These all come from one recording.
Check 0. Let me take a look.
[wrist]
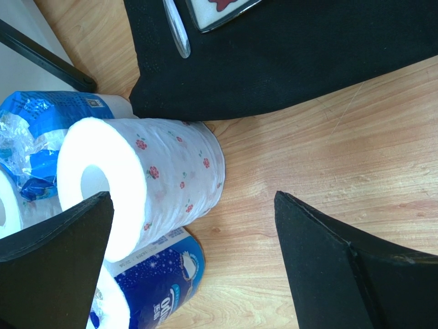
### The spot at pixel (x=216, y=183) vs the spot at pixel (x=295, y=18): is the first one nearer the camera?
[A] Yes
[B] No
B

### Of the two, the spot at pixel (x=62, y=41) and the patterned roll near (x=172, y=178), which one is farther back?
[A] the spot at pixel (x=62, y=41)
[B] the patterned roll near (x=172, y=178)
A

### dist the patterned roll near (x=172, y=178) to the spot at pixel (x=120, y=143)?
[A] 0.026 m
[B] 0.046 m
B

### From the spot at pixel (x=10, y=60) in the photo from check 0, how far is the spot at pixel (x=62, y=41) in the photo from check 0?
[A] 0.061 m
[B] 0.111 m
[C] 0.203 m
B

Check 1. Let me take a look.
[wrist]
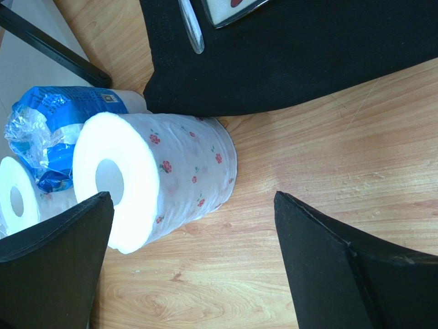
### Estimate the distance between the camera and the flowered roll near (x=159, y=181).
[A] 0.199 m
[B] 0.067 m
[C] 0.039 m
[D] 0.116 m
A

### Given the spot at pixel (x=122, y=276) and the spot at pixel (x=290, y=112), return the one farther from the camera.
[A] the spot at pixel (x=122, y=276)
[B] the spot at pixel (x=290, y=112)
A

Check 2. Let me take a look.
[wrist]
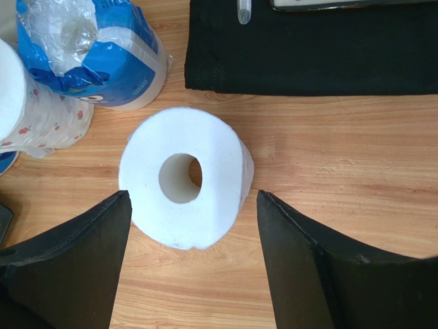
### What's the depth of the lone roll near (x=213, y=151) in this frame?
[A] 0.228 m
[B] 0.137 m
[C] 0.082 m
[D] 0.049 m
A

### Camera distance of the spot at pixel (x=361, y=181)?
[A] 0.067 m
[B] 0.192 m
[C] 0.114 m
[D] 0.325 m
D

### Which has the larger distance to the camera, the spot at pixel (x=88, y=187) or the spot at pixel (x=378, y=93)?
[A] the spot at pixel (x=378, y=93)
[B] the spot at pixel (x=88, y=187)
B

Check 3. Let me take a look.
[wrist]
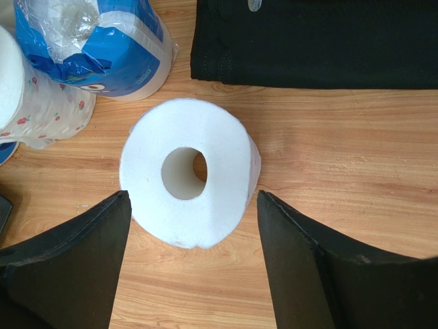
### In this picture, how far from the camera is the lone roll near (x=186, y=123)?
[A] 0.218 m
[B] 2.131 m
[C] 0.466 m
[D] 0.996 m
A

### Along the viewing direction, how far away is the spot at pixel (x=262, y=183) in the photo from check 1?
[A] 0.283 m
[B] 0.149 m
A

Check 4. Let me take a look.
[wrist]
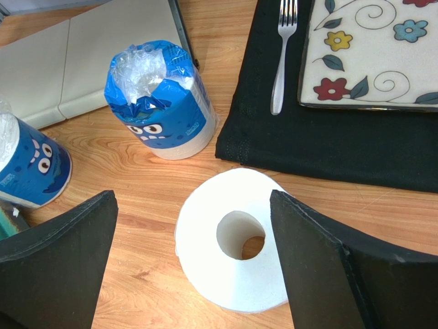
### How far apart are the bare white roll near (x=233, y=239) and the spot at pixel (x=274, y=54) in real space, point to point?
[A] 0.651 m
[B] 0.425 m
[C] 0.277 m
C

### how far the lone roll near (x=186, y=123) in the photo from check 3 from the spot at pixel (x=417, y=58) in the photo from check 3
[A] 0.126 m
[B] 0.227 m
B

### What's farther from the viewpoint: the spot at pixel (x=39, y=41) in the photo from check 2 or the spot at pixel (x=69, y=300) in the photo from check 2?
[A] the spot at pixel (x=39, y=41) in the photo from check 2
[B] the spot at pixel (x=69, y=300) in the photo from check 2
A

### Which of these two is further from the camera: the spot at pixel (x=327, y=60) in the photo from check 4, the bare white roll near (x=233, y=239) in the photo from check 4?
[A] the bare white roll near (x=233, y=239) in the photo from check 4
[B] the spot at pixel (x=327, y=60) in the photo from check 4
B

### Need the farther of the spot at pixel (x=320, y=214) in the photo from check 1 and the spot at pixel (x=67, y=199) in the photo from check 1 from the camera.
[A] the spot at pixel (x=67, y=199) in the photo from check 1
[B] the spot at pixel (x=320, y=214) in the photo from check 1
A

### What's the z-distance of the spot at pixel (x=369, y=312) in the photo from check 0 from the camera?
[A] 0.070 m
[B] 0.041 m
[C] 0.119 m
A

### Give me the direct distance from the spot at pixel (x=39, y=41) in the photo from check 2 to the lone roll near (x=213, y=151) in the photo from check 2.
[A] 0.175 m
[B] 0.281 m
A

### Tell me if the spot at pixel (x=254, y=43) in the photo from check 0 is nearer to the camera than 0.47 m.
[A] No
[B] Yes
B

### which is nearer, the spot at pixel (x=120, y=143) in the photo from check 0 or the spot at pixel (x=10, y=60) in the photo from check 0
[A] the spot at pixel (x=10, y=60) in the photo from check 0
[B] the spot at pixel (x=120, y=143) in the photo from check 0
B

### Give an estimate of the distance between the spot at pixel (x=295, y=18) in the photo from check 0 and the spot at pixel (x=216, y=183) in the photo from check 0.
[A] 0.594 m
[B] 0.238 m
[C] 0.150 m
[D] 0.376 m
C

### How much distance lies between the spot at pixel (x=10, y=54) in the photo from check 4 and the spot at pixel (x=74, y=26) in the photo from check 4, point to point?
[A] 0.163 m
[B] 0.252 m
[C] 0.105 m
A

